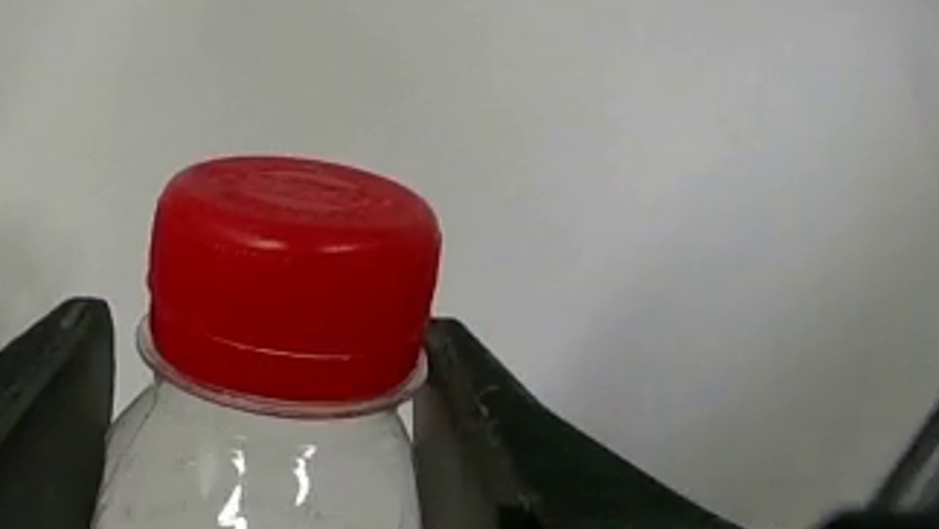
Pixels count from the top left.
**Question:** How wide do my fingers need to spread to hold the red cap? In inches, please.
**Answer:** 1.3

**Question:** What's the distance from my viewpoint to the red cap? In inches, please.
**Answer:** 5.0

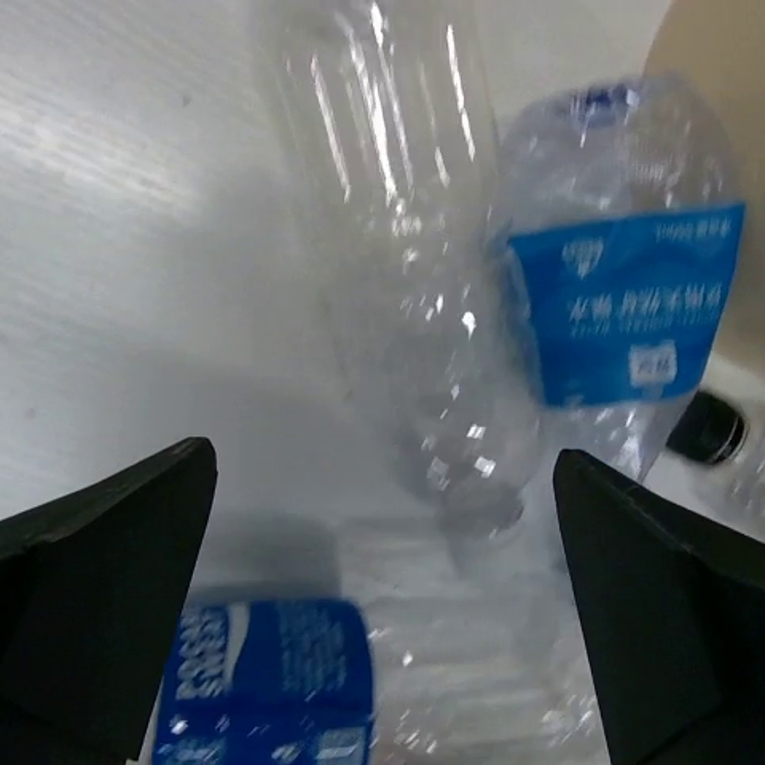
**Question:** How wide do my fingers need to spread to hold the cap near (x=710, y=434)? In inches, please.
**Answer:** 1.0

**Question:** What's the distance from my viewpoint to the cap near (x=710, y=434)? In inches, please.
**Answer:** 10.3

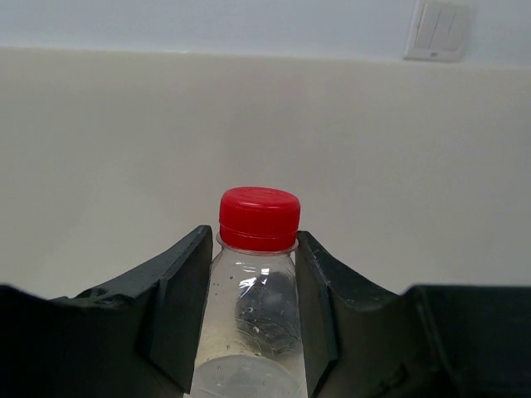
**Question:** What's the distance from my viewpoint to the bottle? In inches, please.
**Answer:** 5.7

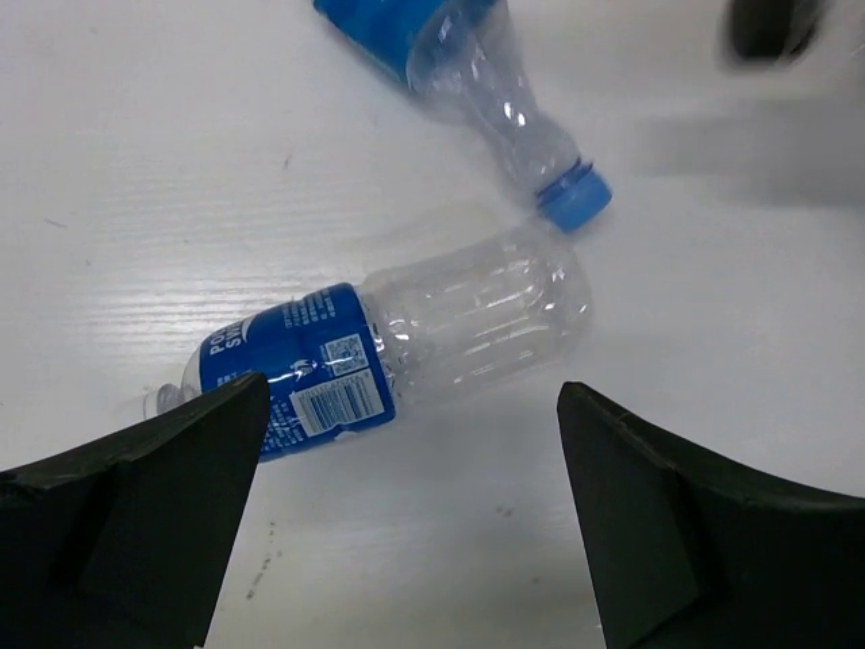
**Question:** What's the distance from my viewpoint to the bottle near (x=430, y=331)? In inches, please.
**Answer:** 10.8

